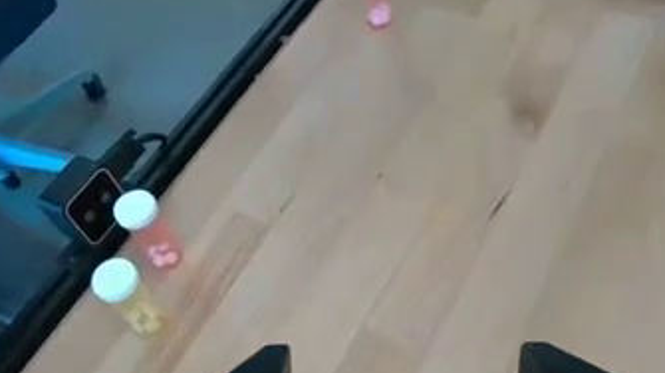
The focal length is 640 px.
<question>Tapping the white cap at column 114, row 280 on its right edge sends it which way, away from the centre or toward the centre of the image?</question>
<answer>away from the centre</answer>
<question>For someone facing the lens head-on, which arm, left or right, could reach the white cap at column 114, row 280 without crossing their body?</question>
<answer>right</answer>
